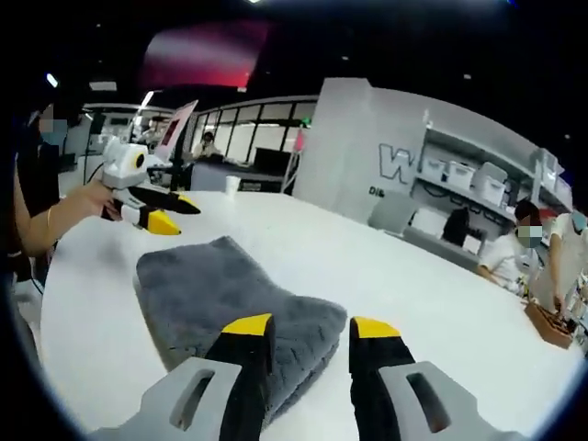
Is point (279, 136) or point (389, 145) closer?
point (389, 145)

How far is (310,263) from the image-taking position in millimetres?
450

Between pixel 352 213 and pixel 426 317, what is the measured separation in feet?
7.93

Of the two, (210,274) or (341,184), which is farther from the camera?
(341,184)

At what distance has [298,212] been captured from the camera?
0.90 metres

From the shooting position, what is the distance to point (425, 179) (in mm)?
1632

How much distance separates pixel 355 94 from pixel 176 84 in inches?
105.32

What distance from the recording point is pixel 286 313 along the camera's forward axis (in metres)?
0.20

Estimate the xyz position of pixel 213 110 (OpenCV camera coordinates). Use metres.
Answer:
(-2.745, -3.647, 4.683)

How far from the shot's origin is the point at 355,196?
8.550 ft

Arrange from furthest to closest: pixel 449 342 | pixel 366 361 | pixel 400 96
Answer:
pixel 400 96 → pixel 449 342 → pixel 366 361

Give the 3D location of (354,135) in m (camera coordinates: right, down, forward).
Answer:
(0.718, -1.334, 2.461)

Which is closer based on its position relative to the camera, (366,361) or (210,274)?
(366,361)

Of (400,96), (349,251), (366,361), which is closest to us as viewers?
(366,361)

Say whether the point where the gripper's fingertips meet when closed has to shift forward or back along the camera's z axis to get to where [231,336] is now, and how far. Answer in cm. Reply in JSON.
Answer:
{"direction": "back", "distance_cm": 5.0}

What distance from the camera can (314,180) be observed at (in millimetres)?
2822

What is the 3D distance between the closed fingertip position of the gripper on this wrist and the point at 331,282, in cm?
26.9

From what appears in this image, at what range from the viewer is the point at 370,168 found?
2449mm

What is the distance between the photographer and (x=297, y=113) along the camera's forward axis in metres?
3.44

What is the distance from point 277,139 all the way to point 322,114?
144.7 centimetres

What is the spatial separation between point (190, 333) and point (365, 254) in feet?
1.82

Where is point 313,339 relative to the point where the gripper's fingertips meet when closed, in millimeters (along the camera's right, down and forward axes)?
(-1, 51, 40)

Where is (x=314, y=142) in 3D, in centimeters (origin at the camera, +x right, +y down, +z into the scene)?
(17.0, -130.8, 272.4)

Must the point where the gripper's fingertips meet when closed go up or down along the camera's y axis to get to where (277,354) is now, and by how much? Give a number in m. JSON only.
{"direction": "down", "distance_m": 0.051}

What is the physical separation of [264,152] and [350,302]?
3641 mm

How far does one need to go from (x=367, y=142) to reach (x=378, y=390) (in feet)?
9.21

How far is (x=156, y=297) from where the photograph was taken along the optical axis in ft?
0.51
